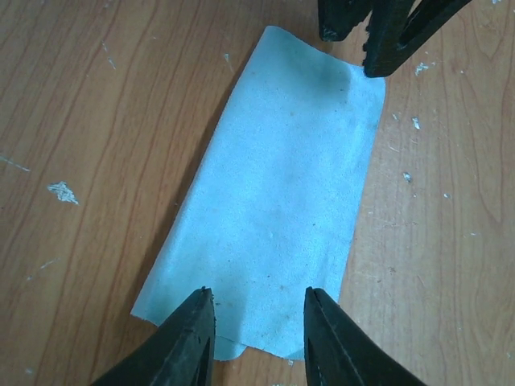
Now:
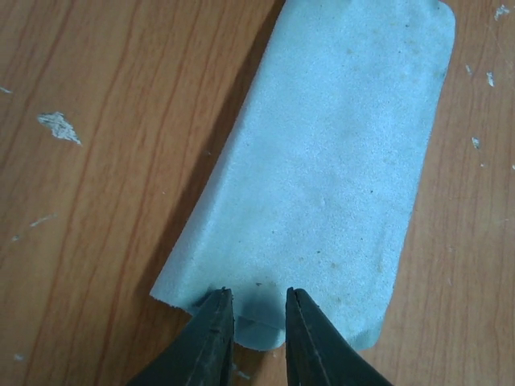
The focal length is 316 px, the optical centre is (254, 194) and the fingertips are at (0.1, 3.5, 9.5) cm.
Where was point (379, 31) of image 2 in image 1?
[317, 96]
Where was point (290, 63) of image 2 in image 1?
[239, 128]
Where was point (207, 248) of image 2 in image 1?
[173, 274]
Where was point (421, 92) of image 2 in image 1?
[356, 141]
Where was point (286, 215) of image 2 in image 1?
[239, 247]
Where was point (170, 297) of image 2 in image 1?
[146, 315]
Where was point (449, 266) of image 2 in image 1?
[390, 286]
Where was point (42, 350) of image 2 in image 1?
[46, 365]
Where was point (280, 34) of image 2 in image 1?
[231, 107]
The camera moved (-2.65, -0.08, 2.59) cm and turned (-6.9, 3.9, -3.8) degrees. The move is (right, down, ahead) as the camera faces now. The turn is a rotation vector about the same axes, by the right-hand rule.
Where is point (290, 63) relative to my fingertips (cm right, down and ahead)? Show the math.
Match in image 1: (239, 128)
Lens distortion: small
With the camera's turn undone = (239, 128) rotated by (6.9, -3.9, 3.8) degrees = (222, 85)
Shift in x = 222 - 290 = -68 px
Pixels from centre = 222 - 254 = -32 px
Depth = (focal length · move right - pixels from centre · move ahead) / shift = (316 · (-2.65) - (-32) · 2.59) / (-68) = (-837.4 - (-82.88)) / (-68) = -754.52 / (-68) = 11.1 cm
Right of the camera = (x - centre x) · depth / focal length = (290 - 254) · 11.1 / 316 = 1.3 cm
Down from the camera = (y - centre y) · depth / focal length = (63 - 194) · 11.1 / 316 = -4.6 cm
From the fingertips = (right, down, depth) - fingertips = (1.3, -4.6, 11.1) - (0.1, 3.5, 9.5) = (1.2, -8.1, 1.6) cm
Between the fingers? no
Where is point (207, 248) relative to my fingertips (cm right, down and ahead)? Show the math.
Match in image 1: (173, 274)
Lens distortion: small
With the camera's turn undone = (173, 274) rotated by (6.9, -3.9, 3.8) degrees = (148, 230)
Shift in x = 148 - 207 = -59 px
Pixels from centre = 148 - 254 = -106 px
Depth = (focal length · move right - pixels from centre · move ahead) / shift = (316 · (-2.65) - (-106) · 2.59) / (-59) = (-837.4 - (-274.54)) / (-59) = -562.86 / (-59) = 9.5 cm
Right of the camera = (x - centre x) · depth / focal length = (207 - 254) · 9.5 / 316 = -1.4 cm
Down from the camera = (y - centre y) · depth / focal length = (248 - 194) · 9.5 / 316 = 1.6 cm
From the fingertips = (right, down, depth) - fingertips = (-1.4, 1.6, 9.5) - (0.1, 3.5, 9.5) = (-1.5, -1.9, 0.0) cm
Between the fingers? maybe
